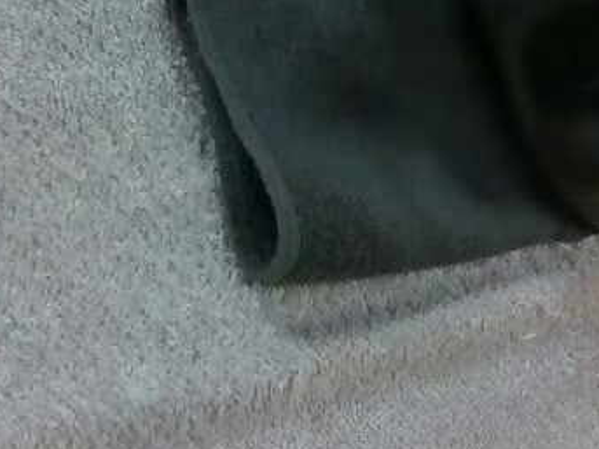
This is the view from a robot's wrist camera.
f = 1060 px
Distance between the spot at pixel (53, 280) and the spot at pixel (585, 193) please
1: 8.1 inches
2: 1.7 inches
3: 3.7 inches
1: 8.1 inches

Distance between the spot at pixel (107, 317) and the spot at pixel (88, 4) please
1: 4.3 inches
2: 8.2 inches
1: 4.3 inches

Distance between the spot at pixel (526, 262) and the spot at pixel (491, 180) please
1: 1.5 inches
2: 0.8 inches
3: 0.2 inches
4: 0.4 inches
1: 1.5 inches

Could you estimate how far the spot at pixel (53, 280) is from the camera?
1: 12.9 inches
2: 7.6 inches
1: 12.9 inches

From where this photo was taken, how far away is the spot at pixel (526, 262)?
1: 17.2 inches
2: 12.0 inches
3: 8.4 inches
1: 17.2 inches

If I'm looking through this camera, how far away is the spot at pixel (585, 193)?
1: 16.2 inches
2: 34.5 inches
1: 16.2 inches

